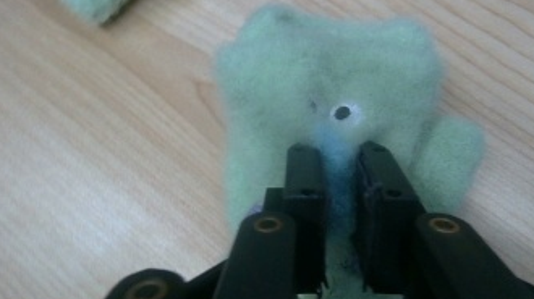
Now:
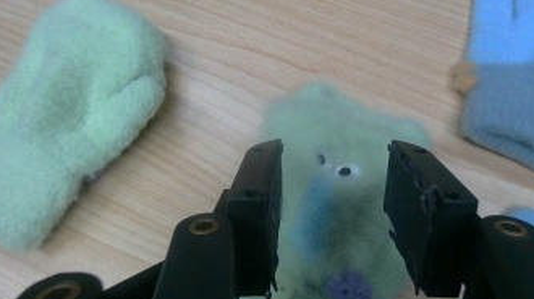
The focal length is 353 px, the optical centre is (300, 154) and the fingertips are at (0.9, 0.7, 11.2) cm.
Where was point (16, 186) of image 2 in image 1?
out of view
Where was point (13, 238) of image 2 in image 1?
[83, 0]
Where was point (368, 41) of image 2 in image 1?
out of view
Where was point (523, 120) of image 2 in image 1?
out of view
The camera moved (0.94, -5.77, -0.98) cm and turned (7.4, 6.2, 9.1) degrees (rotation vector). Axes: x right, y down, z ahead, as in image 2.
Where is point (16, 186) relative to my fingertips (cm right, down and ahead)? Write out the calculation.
Same point in image 1: out of view, so can't triangulate
Estimated depth: about 13.4 cm
Right of the camera = (x - centre x) * depth / focal length = (16 - 300) * 13.4 / 353 = -10.8 cm
Down from the camera = (y - centre y) * depth / focal length = (186 - 154) * 13.4 / 353 = 1.2 cm
From the fingertips = (right, down, depth) - fingertips = (-10.8, 1.2, 13.4) - (0.9, 0.7, 11.2) = (-11.7, 0.5, 2.2) cm
Would the fingertips close on that exact spot? no
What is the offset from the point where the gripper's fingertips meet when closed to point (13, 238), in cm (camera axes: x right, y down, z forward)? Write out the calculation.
Same point in image 1: (83, 0)
Lens distortion: small
Corrected for the turn = (83, 0) rotated by (-7.4, -6.2, -9.1) degrees = (18, 82)
Parallax in y = 82 - 238 = -156 px
Pixels from centre = 82 - 154 = -72 px
Depth = (focal length * move down - pixels from centre * move ahead) / parallax = (353 * (-5.77) - (-72) * (-0.98)) / (-156) = (-2036.81 - 70.56) / (-156) = -2107.37 / (-156) = 13.5 cm
Right of the camera = (x - centre x) * depth / focal length = (13 - 300) * 13.5 / 353 = -11.0 cm
Down from the camera = (y - centre y) * depth / focal length = (238 - 154) * 13.5 / 353 = 3.2 cm
From the fingertips = (right, down, depth) - fingertips = (-11.0, 3.2, 13.5) - (0.9, 0.7, 11.2) = (-11.9, 2.5, 2.3) cm
Would the fingertips close on that exact spot? no
